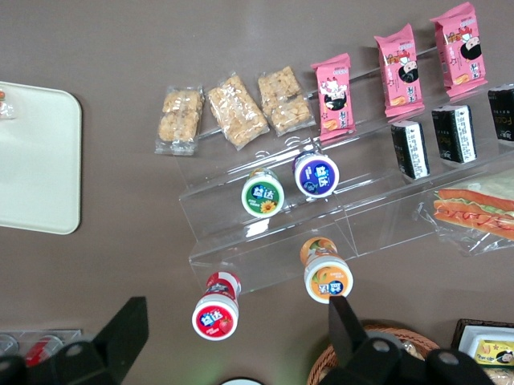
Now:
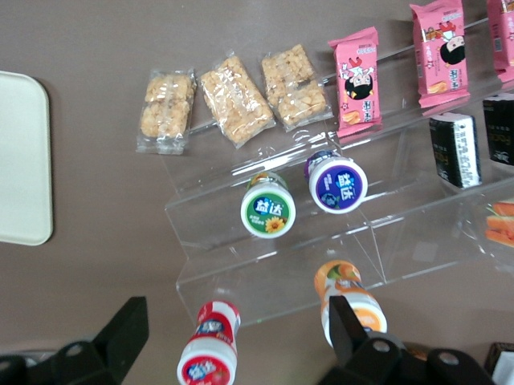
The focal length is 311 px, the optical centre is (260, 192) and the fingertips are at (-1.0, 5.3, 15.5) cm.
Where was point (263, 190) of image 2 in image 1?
[259, 179]
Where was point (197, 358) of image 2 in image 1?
[208, 308]
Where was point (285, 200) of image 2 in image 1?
[276, 187]
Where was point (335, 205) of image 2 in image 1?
[314, 191]
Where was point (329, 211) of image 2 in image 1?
[310, 195]
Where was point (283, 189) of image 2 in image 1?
[274, 179]
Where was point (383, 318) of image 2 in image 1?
[350, 276]
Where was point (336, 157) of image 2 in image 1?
[315, 154]
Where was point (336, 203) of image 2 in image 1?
[315, 189]
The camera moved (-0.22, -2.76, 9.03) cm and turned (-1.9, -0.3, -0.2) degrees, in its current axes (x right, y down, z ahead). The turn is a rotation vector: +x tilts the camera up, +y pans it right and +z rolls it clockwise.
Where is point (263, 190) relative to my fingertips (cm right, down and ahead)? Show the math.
Match in image 1: (259, 179)
Lens distortion: small
Without the rotation = (259, 179) rotated by (1.9, 0.3, 0.2) degrees = (261, 169)
Parallax in y = 169 - 190 = -21 px
Pixels from centre = 169 - 192 = -23 px
Depth = (focal length * move down - pixels from centre * move ahead) / parallax = (311 * (-2.76) - (-23) * 9.03) / (-21) = (-858.36 - (-207.69)) / (-21) = -650.67 / (-21) = 31.0 cm
Right of the camera = (x - centre x) * depth / focal length = (263 - 260) * 31.0 / 311 = 0.3 cm
Down from the camera = (y - centre y) * depth / focal length = (190 - 192) * 31.0 / 311 = -0.2 cm
From the fingertips = (right, down, depth) - fingertips = (0.3, -0.2, 31.0) - (-1.0, 5.3, 15.5) = (1.3, -5.5, 15.5) cm
Would the fingertips close on that exact spot? no
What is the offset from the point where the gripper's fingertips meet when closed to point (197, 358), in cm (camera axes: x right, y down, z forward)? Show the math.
Match in image 1: (208, 308)
Lens distortion: small
Without the rotation = (208, 308) rotated by (1.9, 0.3, 0.2) degrees = (210, 296)
Parallax in y = 296 - 358 = -62 px
Pixels from centre = 296 - 192 = 104 px
Depth = (focal length * move down - pixels from centre * move ahead) / parallax = (311 * (-2.76) - 104 * 9.03) / (-62) = (-858.36 - 939.12) / (-62) = -1797.48 / (-62) = 29.0 cm
Right of the camera ~ -6.0 cm
Down from the camera ~ 15.6 cm
From the fingertips = (right, down, depth) - fingertips = (-6.0, 15.6, 29.0) - (-1.0, 5.3, 15.5) = (-5.0, 10.3, 13.5) cm
Would the fingertips close on that exact spot? no
